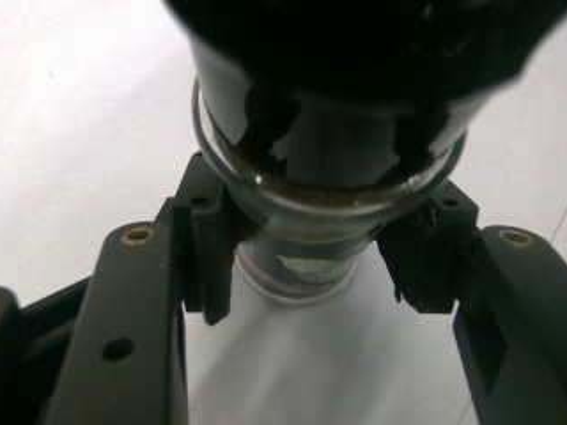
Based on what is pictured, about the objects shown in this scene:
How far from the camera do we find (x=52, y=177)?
0.454 feet

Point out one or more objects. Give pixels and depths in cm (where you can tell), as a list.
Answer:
- white table (20,114): 14.8 cm
- glass jar (309,200)

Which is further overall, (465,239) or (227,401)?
(227,401)

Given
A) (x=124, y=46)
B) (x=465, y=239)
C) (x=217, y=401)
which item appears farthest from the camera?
(x=124, y=46)

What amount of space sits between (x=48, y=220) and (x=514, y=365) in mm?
140

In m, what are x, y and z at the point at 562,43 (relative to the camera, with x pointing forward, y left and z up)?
(0.167, -0.121, 0.074)

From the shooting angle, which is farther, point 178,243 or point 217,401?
point 217,401

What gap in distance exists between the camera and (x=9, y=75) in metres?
0.15

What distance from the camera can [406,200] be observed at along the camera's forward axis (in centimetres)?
5.3

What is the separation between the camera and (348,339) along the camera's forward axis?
0.12 metres

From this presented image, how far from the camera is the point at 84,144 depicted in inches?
5.66

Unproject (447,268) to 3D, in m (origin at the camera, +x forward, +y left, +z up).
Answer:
(0.069, -0.029, -0.010)

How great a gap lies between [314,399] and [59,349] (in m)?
0.08

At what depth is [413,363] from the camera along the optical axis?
0.383 feet

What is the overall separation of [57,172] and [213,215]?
0.10 m

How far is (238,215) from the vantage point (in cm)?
7.5

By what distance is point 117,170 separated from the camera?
0.14m

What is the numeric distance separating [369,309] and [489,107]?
9.7 cm
